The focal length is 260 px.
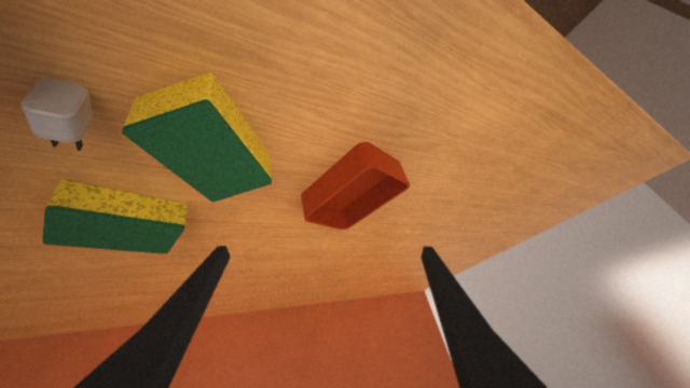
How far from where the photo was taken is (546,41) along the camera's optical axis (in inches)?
9.16

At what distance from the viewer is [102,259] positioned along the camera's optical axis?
365 mm

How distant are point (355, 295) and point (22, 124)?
88.5 centimetres

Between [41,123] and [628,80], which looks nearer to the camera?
[41,123]

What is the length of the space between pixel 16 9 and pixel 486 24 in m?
0.306

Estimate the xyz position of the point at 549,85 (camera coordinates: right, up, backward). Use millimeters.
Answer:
(223, 118, -279)

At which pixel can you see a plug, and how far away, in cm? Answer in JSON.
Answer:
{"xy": [58, 111], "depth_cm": 16.0}

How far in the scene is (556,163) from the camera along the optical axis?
43.0 cm

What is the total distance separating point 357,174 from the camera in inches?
10.77

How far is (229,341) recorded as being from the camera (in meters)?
0.711

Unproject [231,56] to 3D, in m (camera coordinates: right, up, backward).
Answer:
(-0.082, 0.100, -0.185)

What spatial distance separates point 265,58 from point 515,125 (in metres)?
0.305

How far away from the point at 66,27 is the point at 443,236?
2.092 feet

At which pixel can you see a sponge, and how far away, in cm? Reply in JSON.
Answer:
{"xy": [199, 137], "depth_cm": 18.9}

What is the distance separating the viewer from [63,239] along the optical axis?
255 millimetres

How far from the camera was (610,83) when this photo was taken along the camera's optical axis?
298 millimetres

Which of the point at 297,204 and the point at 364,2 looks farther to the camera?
the point at 297,204

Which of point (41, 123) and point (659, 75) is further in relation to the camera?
point (659, 75)

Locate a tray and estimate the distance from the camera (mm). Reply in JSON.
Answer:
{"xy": [358, 192], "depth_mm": 363}

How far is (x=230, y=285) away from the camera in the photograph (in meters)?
0.559
